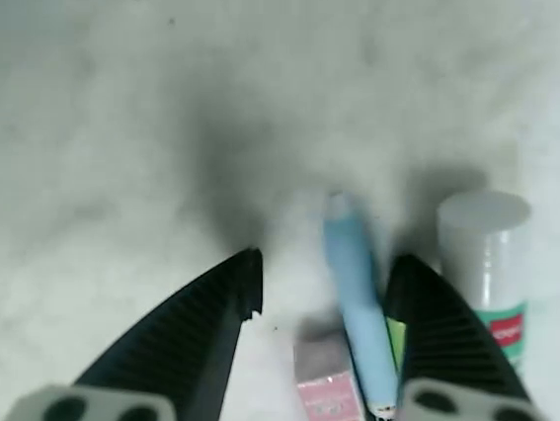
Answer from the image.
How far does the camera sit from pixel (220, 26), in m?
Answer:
0.092
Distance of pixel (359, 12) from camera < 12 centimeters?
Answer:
Yep.
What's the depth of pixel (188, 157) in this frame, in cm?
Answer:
10.6
